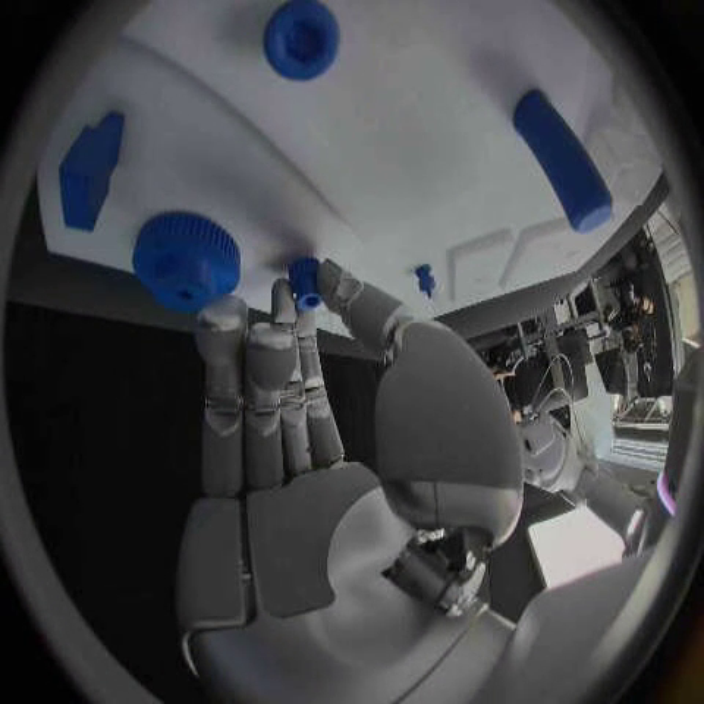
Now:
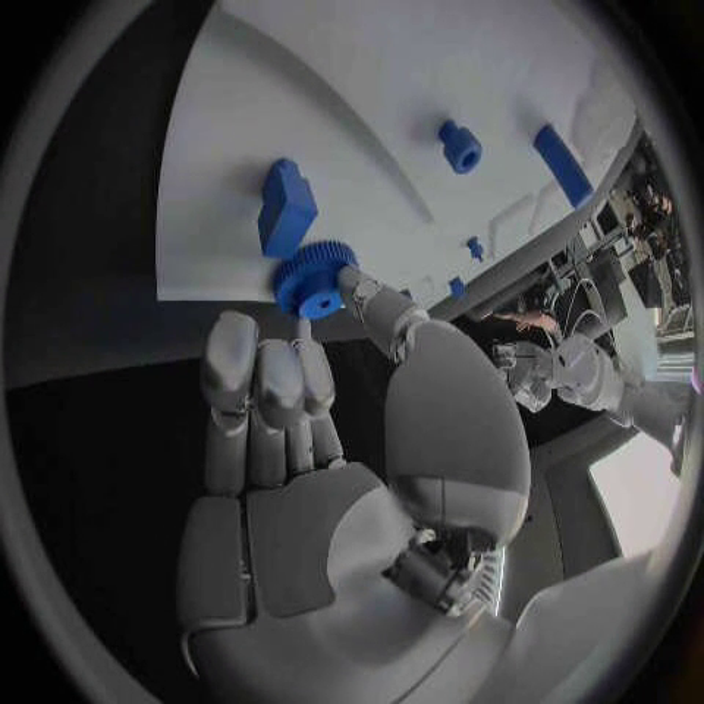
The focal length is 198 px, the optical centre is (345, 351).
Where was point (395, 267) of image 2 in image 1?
hidden
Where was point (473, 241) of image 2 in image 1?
[423, 269]
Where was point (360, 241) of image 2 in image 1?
[240, 225]
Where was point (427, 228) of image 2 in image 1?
[346, 229]
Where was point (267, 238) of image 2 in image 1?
moved
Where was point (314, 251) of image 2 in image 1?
[171, 228]
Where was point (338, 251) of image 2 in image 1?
[199, 233]
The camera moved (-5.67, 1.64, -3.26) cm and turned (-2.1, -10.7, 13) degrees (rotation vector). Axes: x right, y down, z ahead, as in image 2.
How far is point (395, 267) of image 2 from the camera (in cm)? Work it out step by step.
Match in image 1: hidden, so can't triangulate
Estimated depth: about 17.3 cm
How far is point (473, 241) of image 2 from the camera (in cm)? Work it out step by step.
Match in image 1: (423, 269)
Lens distortion: too large to triangulate
Estimated depth: about 16.7 cm
